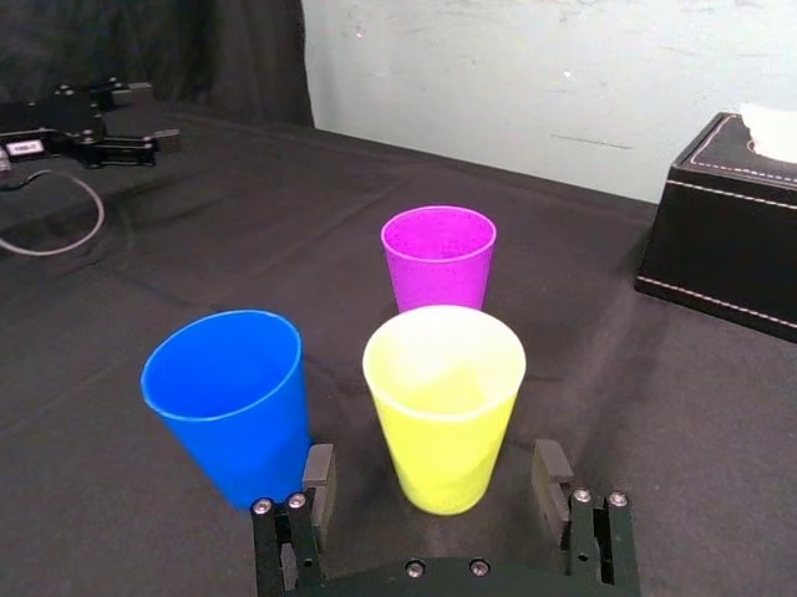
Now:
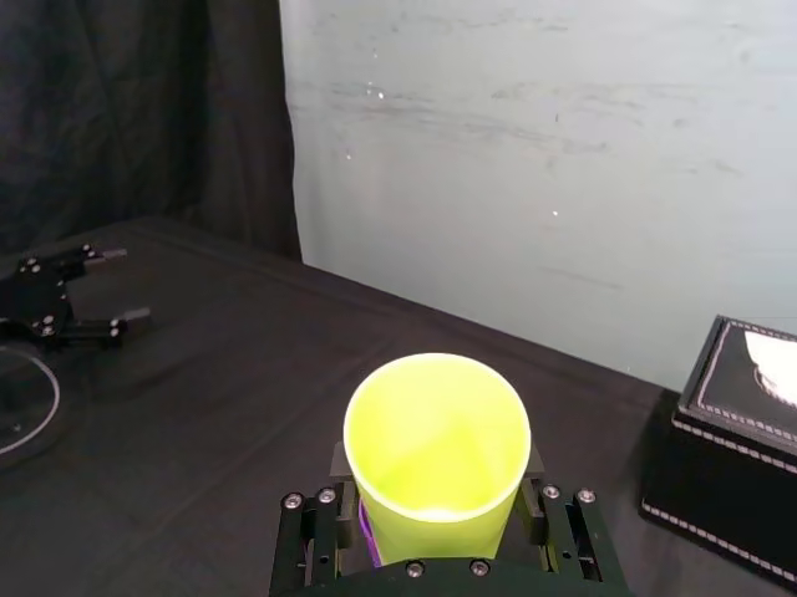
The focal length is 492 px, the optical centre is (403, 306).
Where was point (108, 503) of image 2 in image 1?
[157, 292]
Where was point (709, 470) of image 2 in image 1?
[697, 224]
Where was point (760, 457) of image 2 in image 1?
[743, 197]
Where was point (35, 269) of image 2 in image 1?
[68, 92]
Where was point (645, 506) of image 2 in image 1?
[640, 277]
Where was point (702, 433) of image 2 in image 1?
[693, 186]
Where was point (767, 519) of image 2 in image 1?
[747, 262]
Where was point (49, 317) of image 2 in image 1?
[87, 130]
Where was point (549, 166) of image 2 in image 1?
[563, 21]
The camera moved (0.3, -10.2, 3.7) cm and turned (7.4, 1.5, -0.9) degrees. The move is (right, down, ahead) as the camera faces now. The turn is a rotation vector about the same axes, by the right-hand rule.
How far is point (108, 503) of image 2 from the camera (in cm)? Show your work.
Match in image 1: (157, 292)
Lens distortion: small
With the camera's turn undone = (157, 292) rotated by (-7.4, -1.5, 0.9) degrees = (139, 352)
Disparity in y = 352 - 503 = -151 px
Pixels from centre = 352 - 306 = 46 px
Depth = (focal length * move down - pixels from centre * move ahead) / disparity = (492 * (-10.2) - 46 * 3.7) / (-151) = (-5018.4 - 170.2) / (-151) = -5188.6 / (-151) = 34.4 cm
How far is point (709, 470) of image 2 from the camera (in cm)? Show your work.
Match in image 1: (697, 224)
Lens distortion: small
With the camera's turn undone = (697, 224) rotated by (-7.4, -1.5, 0.9) degrees = (677, 293)
Disparity in y = 293 - 470 = -177 px
Pixels from centre = 293 - 306 = -13 px
Depth = (focal length * move down - pixels from centre * move ahead) / disparity = (492 * (-10.2) - (-13) * 3.7) / (-177) = (-5018.4 - (-48.1)) / (-177) = -4970.3 / (-177) = 28.1 cm
